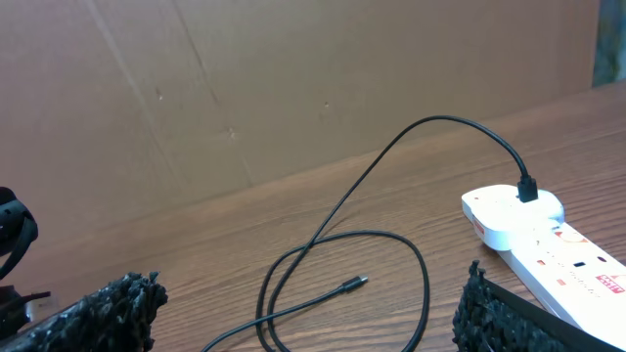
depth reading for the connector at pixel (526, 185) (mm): 276
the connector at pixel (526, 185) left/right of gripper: right
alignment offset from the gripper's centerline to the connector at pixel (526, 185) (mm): 189 right and 52 down
